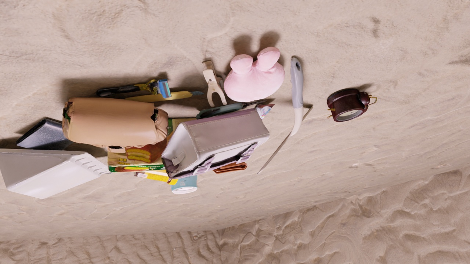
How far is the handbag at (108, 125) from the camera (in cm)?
67.1
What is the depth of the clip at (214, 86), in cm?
66.0
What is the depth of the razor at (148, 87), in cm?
64.7
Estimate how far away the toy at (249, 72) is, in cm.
63.0
